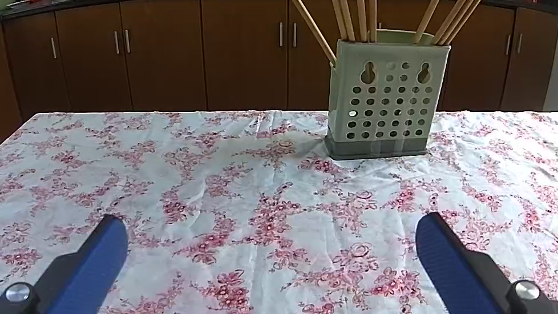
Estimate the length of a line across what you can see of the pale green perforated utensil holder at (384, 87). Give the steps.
Actual span ≈ 15.8 cm
Edges: (381, 156), (393, 30)
Span in pixels = √((393 − 381)² + (156 − 30)²) = 127 px
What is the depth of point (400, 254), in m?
0.27
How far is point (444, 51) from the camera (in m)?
0.36
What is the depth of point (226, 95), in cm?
163.9
